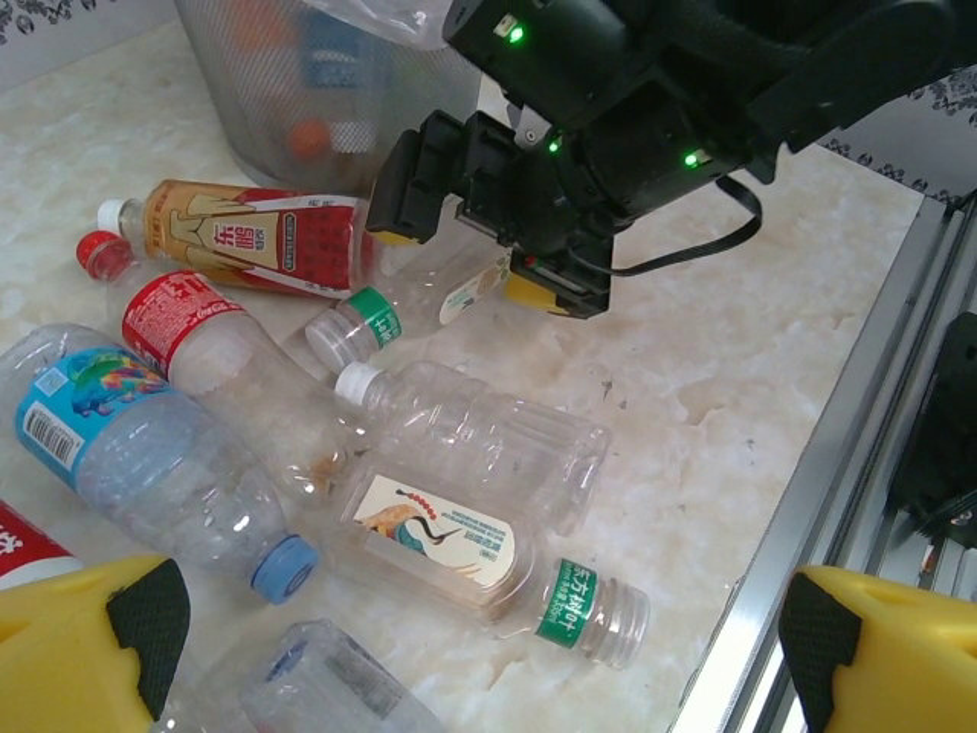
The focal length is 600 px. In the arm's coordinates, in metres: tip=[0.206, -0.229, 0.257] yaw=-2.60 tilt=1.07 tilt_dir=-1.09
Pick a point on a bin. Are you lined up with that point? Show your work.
Bin: pixel (306, 92)
Spot straight below the gripper: (427, 726)
Offset right in the image ≈ -0.103 m
Offset up in the image ≈ 0.345 m
Image right, in the arm's axes = (cos(yaw), sin(yaw)) = (cos(-2.60), sin(-2.60)) = (-0.857, -0.516)
Image up, in the arm's axes = (-sin(yaw), cos(yaw)) = (0.516, -0.857)
Move = offset right × image right + offset up × image up = -0.103 × (-0.857, -0.516) + 0.345 × (0.516, -0.857) = (0.266, -0.243) m
Goal = tip + move = (0.206, -0.229) + (0.266, -0.243) = (0.472, -0.472) m
Distance to move = √(0.266² + (-0.243)²) = 0.360 m
Lined up (within 0.02 m)? 0.360 ≥ 0.02, so no
